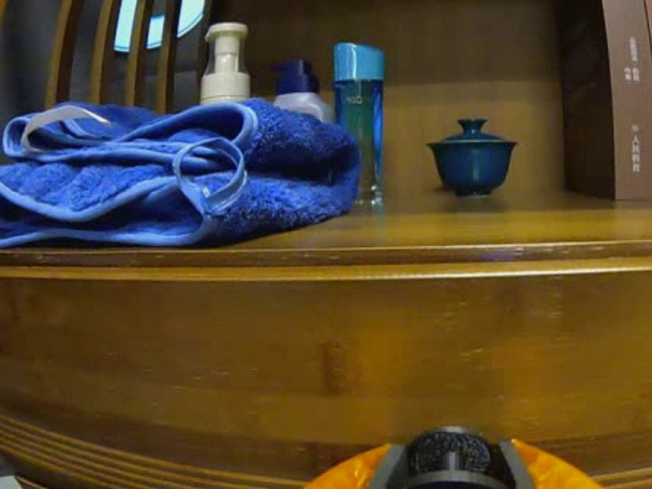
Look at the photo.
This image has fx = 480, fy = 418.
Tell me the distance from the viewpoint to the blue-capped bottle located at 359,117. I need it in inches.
around 13.8 in
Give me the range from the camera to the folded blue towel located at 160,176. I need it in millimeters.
around 177 mm
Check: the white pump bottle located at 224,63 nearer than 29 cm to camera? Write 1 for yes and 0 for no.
0
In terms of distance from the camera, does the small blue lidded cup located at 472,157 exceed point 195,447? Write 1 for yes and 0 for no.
1
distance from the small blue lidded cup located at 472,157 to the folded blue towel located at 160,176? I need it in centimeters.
around 24.5 cm
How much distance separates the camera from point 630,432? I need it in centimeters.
around 11.9 cm
